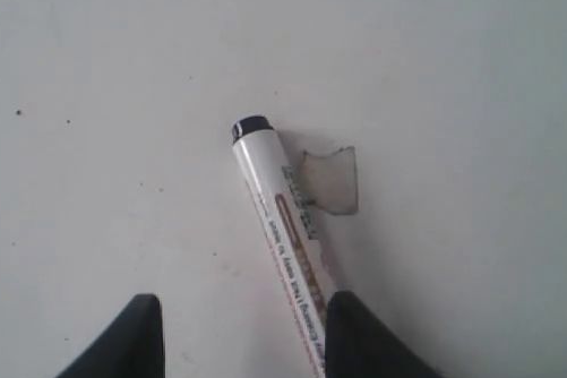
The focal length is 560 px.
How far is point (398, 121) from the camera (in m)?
0.170
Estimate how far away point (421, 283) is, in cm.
15.2
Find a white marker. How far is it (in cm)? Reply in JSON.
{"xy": [267, 171], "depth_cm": 16.0}
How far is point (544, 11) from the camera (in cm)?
17.6
